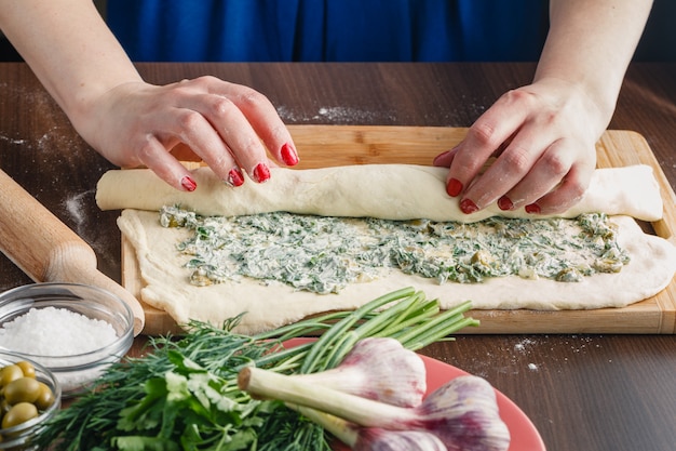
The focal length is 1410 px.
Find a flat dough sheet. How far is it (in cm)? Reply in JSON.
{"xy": [352, 296], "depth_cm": 95.2}
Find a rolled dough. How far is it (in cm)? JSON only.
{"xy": [364, 195], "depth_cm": 104.8}
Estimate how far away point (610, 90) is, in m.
1.118
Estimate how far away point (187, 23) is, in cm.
134.6
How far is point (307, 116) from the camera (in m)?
1.212
